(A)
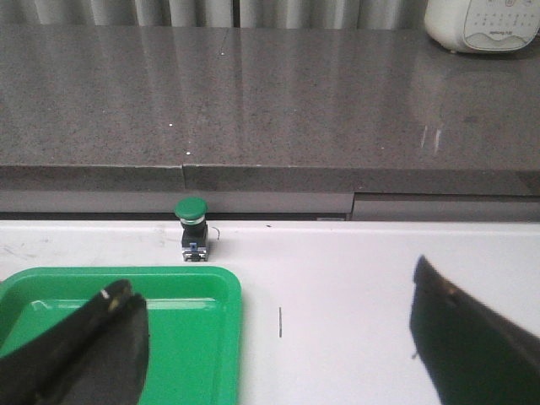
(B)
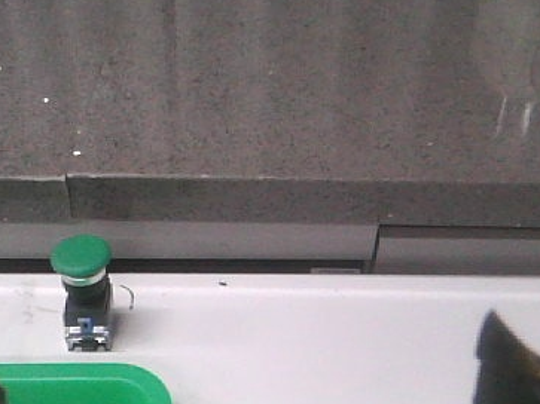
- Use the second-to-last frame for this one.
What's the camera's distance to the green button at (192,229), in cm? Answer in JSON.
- {"answer_cm": 49.5}
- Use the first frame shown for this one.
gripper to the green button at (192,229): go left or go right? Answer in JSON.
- {"answer": "left"}
